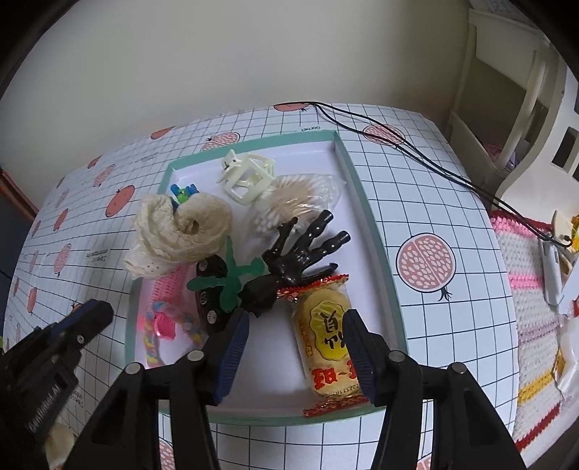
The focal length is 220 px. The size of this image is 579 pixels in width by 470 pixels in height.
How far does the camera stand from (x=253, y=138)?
306mm

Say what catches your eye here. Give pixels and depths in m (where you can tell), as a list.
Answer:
- pastel braided cord (152, 342)
- cream ruffled fabric scrunchie (180, 232): 0.163 m
- white cloth (426, 180): 0.237 m

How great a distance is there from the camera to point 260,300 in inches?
6.23

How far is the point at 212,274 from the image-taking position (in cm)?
16.5

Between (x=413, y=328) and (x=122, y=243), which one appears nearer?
(x=413, y=328)

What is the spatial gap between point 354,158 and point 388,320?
8.08 inches

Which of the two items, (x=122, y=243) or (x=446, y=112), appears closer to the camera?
(x=122, y=243)

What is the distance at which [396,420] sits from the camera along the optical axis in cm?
4.5

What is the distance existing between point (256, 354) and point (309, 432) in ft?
0.258

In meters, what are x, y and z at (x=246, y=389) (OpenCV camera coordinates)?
(-0.038, 0.107, 0.152)

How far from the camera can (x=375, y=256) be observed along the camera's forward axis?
180 millimetres

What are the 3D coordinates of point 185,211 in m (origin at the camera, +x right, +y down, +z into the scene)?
(-0.095, -0.038, 0.178)

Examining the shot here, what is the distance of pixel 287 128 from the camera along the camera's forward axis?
309mm

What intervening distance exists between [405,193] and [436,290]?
4.64 inches

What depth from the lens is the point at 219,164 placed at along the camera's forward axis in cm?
27.0

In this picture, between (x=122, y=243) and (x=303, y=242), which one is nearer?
(x=303, y=242)

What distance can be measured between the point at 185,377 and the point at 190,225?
145mm

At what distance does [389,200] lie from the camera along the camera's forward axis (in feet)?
0.741
